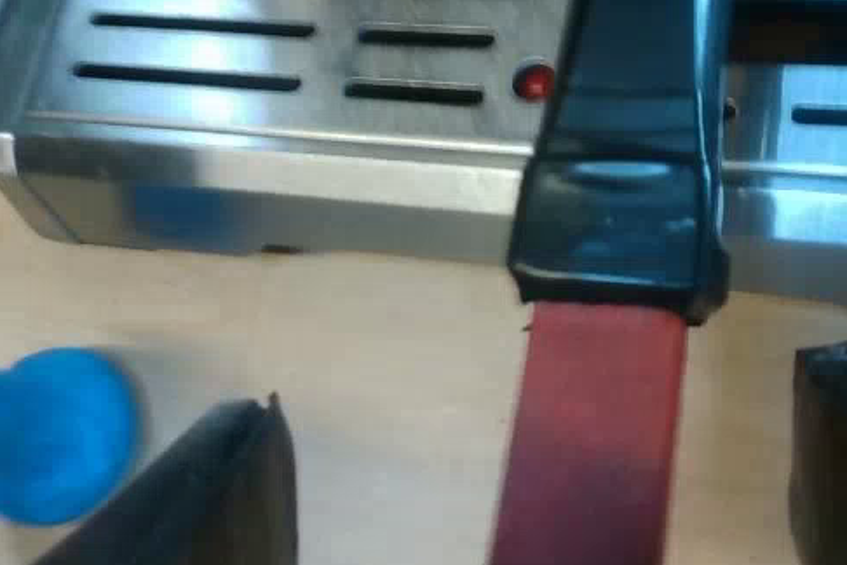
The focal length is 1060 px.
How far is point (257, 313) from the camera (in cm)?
31.6
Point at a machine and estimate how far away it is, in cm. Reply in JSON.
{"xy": [290, 72], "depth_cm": 27.4}
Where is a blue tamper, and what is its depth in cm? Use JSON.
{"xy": [46, 435], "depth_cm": 28.5}
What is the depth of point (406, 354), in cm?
30.0
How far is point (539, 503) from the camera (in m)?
0.127
